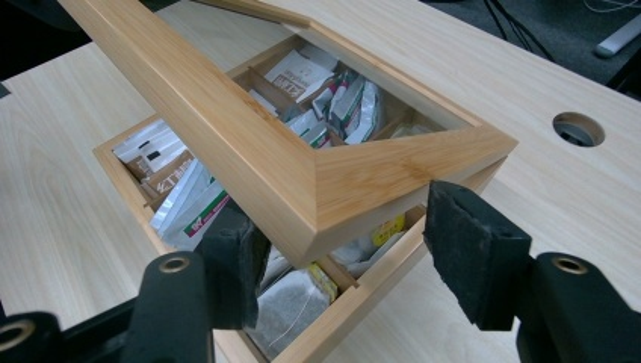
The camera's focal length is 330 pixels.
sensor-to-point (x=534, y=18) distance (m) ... 1.511
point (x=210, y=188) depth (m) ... 0.225
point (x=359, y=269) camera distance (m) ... 0.212
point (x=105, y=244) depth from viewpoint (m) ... 0.297
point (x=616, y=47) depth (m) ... 1.325
